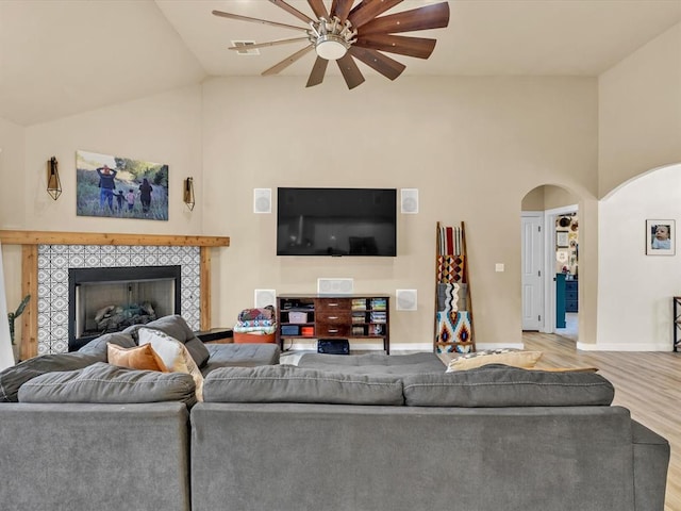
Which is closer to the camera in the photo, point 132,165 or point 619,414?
point 619,414

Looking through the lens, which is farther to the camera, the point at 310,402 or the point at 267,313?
the point at 267,313

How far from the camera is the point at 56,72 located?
3.39 meters

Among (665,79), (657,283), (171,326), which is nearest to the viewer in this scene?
(171,326)

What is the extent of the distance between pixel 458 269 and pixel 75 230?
4.57 metres

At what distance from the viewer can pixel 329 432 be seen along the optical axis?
1370mm

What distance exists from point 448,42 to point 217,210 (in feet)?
11.7

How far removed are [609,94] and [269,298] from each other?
5.28 meters

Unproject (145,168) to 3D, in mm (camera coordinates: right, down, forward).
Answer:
(-2397, -1065, 4531)

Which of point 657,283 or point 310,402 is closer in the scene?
point 310,402

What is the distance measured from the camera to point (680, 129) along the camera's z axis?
154 inches

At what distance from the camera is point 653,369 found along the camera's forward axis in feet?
13.7

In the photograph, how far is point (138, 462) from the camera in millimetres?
1367

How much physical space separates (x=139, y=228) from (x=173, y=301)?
3.30 ft

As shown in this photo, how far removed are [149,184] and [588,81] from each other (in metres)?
5.98

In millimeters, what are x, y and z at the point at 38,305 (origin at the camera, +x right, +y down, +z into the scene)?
(-2944, 483, 3602)

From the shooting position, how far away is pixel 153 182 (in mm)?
4621

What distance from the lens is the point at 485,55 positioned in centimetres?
449

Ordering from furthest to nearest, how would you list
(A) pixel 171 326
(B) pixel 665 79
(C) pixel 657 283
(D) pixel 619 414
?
(C) pixel 657 283
(B) pixel 665 79
(A) pixel 171 326
(D) pixel 619 414

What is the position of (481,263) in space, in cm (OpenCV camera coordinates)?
(193, 11, 506)

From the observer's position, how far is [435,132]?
5.05m

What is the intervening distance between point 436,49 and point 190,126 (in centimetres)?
328

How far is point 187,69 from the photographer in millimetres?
4621
